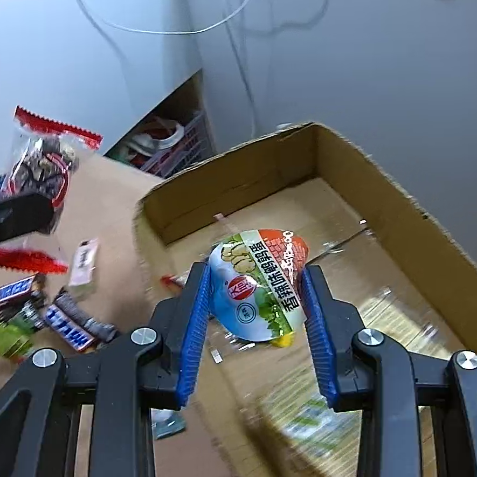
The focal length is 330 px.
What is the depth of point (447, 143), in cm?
53.7
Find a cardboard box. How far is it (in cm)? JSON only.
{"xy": [305, 181], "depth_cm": 30.3}
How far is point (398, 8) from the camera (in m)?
0.424
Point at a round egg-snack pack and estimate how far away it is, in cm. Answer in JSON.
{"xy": [255, 266], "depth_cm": 11.7}
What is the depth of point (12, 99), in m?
0.383
